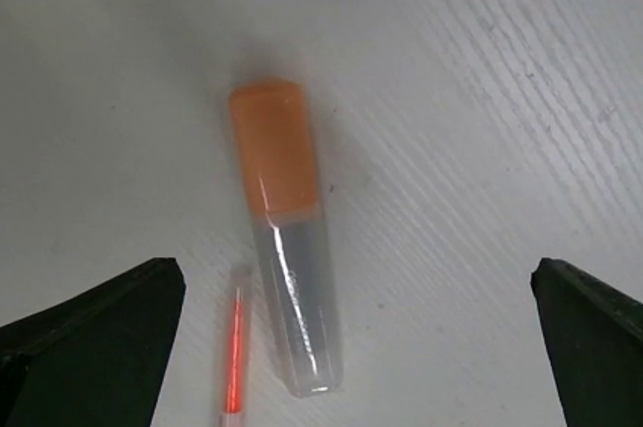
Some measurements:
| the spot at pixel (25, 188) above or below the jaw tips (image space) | above |
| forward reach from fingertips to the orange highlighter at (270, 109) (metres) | 0.059 |
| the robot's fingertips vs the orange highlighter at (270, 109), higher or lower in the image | lower |
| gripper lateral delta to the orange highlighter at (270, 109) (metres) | left: 0.028 |
